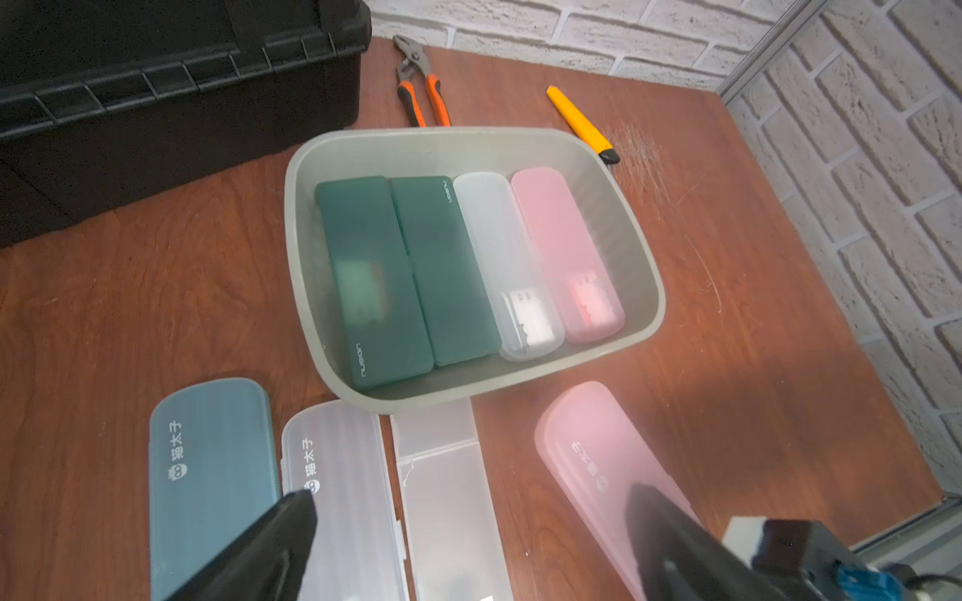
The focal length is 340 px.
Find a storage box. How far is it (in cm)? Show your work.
Pixel: (432, 151)
Edges: (443, 128), (499, 387)
Span in the image = √((499 − 443)² + (387 − 128)²) = 265 px
True span ≈ 26.3 cm
Depth = focal length × true span ÷ span in the image = 340 × 26.3 ÷ 265 = 33.7 cm
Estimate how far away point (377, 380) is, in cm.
27.9
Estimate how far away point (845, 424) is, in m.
0.44
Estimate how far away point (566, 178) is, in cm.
43.5
